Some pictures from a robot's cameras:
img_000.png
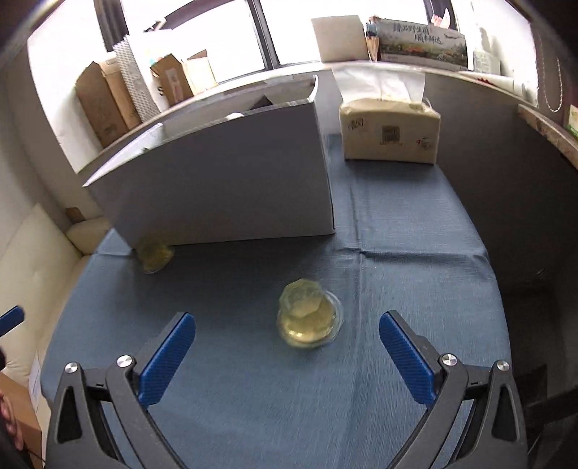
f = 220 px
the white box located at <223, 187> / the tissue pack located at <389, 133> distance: 217mm
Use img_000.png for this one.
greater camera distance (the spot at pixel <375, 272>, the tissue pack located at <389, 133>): The tissue pack located at <389, 133>
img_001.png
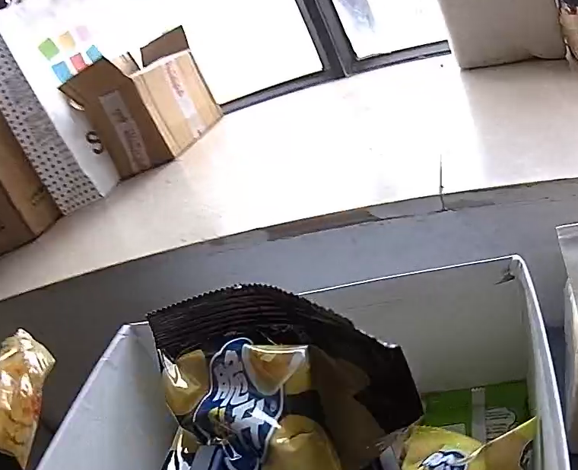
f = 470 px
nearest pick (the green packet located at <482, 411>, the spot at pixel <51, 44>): The green packet located at <482, 411>
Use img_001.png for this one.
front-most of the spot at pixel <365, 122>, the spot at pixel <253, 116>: The spot at pixel <365, 122>
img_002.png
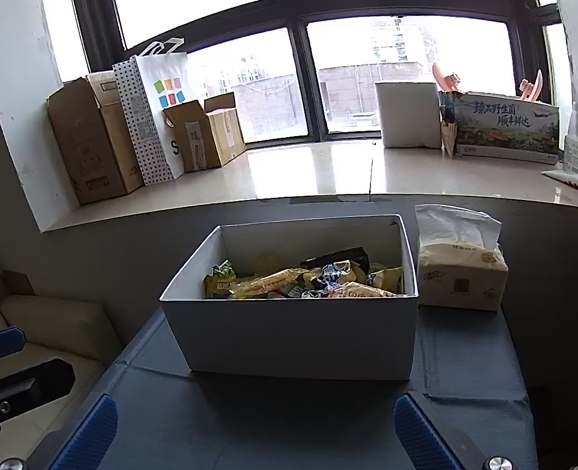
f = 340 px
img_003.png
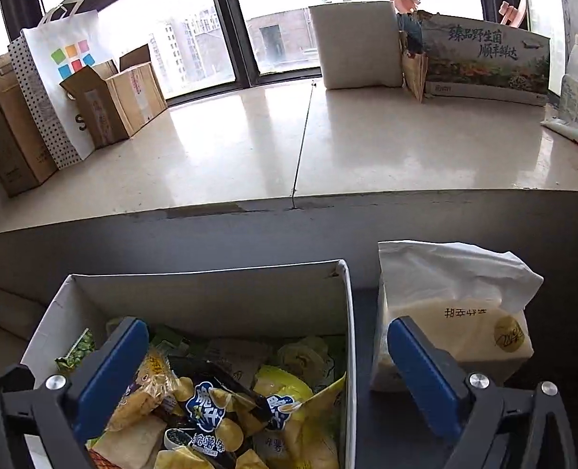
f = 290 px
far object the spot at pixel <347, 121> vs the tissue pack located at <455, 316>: The spot at pixel <347, 121>
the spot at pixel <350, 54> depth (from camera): 472mm
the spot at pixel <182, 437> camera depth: 164mm
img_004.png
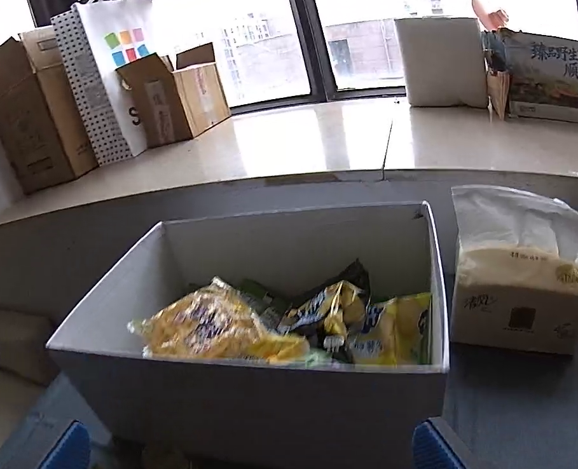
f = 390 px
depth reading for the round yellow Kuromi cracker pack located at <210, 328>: 293mm
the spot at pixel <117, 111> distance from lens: 781mm
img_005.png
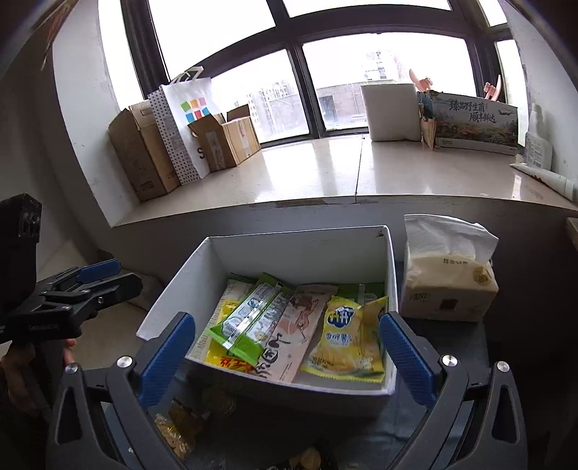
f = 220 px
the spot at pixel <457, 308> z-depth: 219mm
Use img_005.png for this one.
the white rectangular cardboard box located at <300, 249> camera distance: 324mm
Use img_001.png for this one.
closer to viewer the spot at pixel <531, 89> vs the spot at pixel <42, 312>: The spot at pixel <531, 89>
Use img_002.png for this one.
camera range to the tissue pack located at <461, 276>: 422mm
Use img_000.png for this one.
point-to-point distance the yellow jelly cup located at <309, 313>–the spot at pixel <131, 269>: 244mm
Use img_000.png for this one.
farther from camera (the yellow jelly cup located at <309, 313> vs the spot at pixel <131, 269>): The spot at pixel <131, 269>
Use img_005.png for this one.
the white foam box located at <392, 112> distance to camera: 489mm
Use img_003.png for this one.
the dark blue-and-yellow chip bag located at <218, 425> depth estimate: 156mm
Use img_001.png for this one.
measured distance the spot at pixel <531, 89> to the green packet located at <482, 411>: 361mm
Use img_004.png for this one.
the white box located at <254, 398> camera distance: 215mm
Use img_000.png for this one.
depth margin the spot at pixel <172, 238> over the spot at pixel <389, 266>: 73mm
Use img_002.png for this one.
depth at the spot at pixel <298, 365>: 366mm
